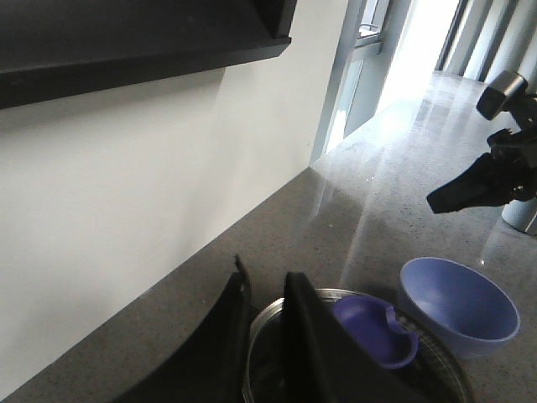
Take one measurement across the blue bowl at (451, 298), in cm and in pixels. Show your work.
Physical span: about 15.8 cm
Edges: (409, 262), (503, 343)
Span in pixels = sqrt((503 - 409)^2 + (343 - 262)^2) = 124 px
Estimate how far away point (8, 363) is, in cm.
36.7
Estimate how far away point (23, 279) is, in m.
0.34
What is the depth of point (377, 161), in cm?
103.1
